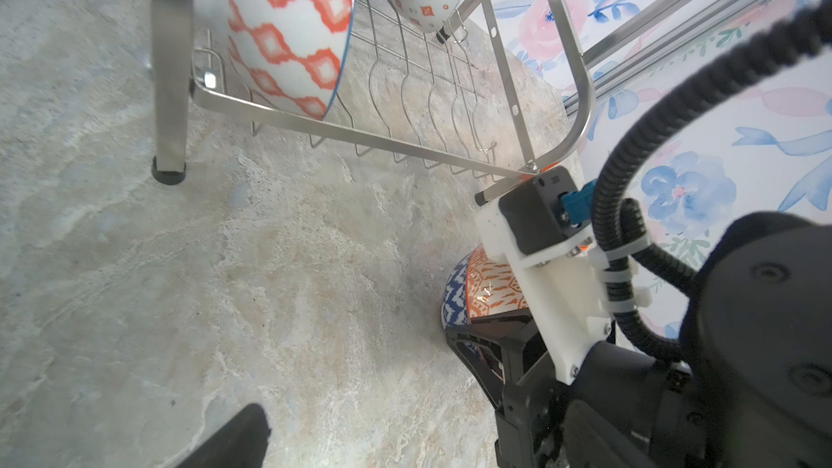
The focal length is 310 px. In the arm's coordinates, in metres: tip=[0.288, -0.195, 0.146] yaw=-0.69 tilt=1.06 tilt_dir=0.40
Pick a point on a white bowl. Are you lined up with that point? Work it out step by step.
White bowl: pixel (277, 30)
Going straight down, the gripper lands at: (279, 401)
Error right in the picture ≈ -0.060 m
Error up in the picture ≈ 0.131 m
Picture right, in the arm's axes = (cos(yaw), sin(yaw)) = (cos(-0.69), sin(-0.69)) = (0.771, -0.637)
Picture up, in the arm's axes = (-sin(yaw), cos(yaw)) = (0.637, 0.771)
Move = error right × picture right + error up × picture up = -0.060 × (0.771, -0.637) + 0.131 × (0.637, 0.771) = (0.037, 0.139) m
Goal = tip + move = (0.288, -0.195) + (0.037, 0.139) = (0.325, -0.056) m
Length of the move = √(0.037² + 0.139²) = 0.144 m
Lined up (within 0.02 m)? 0.144 ≥ 0.02, so no
